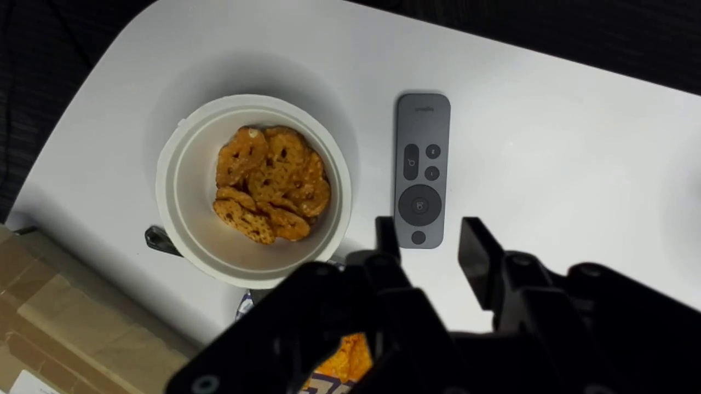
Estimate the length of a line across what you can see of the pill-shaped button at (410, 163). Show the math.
Real size: about 3.2 cm
Edges: (410, 179), (411, 143)
Size in the image = sqrt((411 - 410)^2 + (179 - 143)^2) = 36 px
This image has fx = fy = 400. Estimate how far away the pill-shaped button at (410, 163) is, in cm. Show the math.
Distance = focal length * real size / size in the image = 400 * 3.2 / 36 = 35.6 cm
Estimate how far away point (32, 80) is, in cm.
111.0
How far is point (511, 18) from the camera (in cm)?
104.7
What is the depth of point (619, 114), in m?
0.354
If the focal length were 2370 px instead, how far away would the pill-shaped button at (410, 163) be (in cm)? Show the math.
Distance = focal length * real size / size in the image = 2370 * 3.2 / 36 = 210.7 cm
